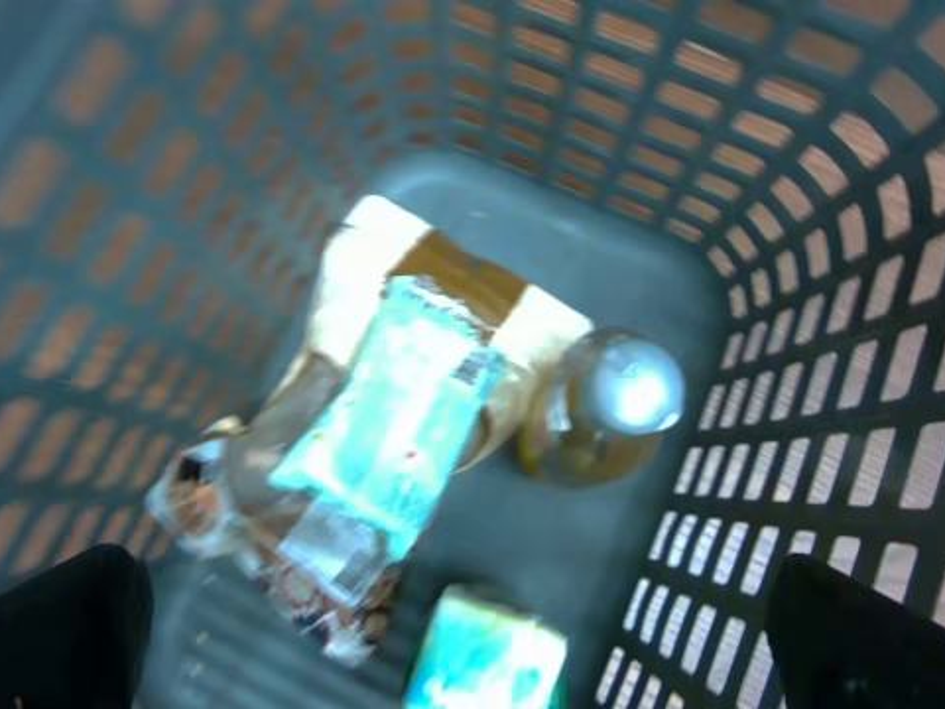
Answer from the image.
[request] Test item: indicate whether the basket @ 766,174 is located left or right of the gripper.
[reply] Right
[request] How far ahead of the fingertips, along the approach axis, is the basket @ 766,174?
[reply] 227 mm
